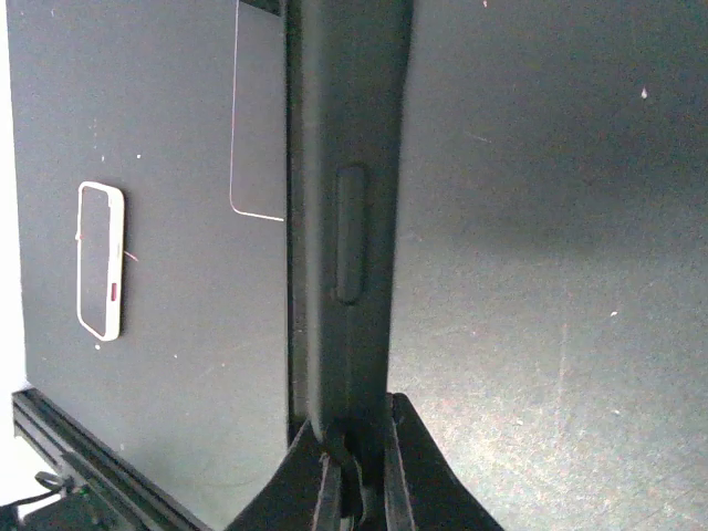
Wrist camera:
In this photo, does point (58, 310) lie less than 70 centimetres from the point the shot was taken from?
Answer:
yep
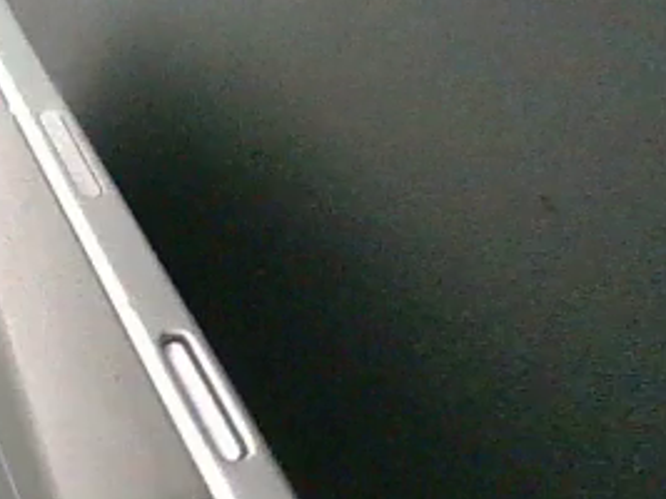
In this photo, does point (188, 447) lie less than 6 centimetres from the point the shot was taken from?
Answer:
nope
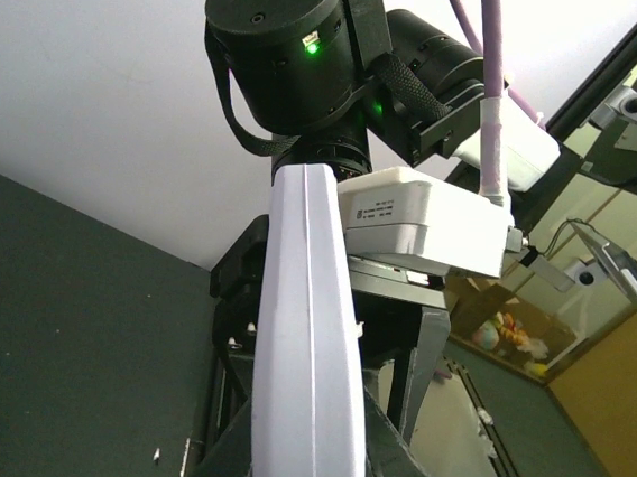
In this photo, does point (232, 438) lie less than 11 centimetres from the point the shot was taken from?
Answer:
yep
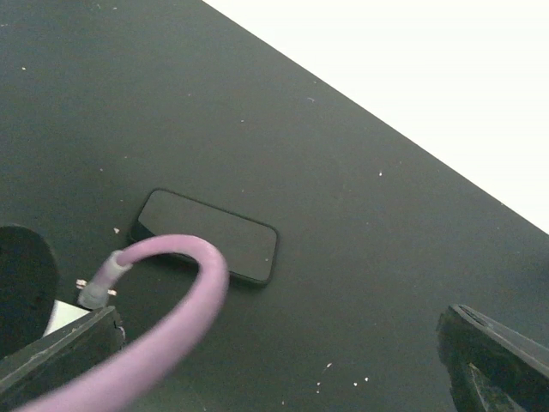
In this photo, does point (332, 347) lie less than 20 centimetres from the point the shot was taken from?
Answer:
nope
